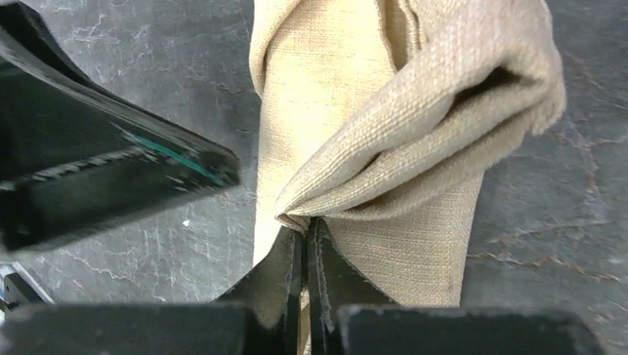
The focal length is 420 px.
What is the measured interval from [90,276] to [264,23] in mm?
269

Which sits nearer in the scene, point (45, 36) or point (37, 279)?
point (45, 36)

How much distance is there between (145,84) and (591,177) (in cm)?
23.1

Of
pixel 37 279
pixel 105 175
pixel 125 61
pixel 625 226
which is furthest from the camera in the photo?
pixel 37 279

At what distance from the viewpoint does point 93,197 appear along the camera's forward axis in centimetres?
14.7

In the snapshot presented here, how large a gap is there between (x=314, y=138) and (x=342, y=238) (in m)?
0.041

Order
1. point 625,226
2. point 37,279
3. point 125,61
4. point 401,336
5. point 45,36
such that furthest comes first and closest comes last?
1. point 37,279
2. point 125,61
3. point 45,36
4. point 625,226
5. point 401,336

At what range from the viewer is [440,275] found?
0.488 ft

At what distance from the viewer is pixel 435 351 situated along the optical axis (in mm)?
32

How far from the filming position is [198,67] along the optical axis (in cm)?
22.4

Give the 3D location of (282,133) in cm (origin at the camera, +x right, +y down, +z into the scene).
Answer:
(-1.3, -1.8, 17.4)

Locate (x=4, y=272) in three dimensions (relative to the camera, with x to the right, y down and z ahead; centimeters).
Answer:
(-32.9, 10.1, 44.2)

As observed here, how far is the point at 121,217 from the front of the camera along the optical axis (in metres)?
0.147

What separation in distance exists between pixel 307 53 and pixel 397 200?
0.068m

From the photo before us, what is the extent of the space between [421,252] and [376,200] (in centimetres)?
2.9

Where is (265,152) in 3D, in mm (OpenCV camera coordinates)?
(-21, -11, 182)

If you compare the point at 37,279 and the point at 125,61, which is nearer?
the point at 125,61

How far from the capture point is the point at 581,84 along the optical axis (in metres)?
0.127

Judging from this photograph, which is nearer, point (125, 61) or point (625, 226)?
point (625, 226)

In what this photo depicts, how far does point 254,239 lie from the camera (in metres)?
0.219

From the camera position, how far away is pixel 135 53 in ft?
0.835

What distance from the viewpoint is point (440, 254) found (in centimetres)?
14.6

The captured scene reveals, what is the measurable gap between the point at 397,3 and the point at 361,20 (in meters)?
0.013
